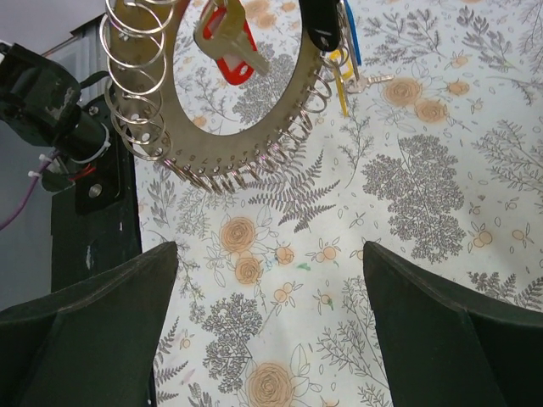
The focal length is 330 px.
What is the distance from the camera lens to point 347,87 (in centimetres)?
38.8

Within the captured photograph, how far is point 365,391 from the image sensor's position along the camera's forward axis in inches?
10.22

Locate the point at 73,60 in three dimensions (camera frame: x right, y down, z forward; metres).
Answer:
(-0.360, -0.266, 0.598)

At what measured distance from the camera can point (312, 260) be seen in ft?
1.035

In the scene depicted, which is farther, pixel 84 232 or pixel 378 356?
pixel 84 232

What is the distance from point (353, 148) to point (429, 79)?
4.57 inches

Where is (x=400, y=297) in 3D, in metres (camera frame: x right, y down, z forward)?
(0.041, 0.029, 0.105)

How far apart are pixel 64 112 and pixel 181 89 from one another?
0.518 feet

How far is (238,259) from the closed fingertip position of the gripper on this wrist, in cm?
19.5

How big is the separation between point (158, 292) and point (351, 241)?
22.2cm

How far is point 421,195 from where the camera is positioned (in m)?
0.311

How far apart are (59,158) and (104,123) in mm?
82

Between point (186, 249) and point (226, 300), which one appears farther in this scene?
point (186, 249)

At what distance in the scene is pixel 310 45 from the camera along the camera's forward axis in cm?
20.6

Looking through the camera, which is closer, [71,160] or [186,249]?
[186,249]

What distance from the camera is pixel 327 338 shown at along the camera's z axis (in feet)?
0.930

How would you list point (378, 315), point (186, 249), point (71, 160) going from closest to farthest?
point (378, 315) → point (186, 249) → point (71, 160)

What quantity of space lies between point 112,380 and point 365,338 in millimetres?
230

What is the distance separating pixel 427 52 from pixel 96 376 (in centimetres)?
42.8

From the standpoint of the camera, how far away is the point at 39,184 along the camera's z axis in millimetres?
482

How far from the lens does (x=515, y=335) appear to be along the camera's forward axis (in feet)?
0.182

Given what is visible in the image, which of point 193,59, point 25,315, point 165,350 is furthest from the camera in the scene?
point 193,59

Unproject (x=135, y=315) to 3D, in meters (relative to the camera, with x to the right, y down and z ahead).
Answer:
(-0.043, 0.034, 0.104)

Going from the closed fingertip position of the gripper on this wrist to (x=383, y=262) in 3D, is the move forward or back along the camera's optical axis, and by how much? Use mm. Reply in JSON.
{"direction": "back", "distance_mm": 27}

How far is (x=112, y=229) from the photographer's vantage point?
1.336ft

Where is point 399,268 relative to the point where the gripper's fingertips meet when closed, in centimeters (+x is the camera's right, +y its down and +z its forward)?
(4.3, 0.1, -4.1)

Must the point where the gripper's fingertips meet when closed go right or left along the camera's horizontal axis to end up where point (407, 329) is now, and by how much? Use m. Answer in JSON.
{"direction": "right", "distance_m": 0.042}
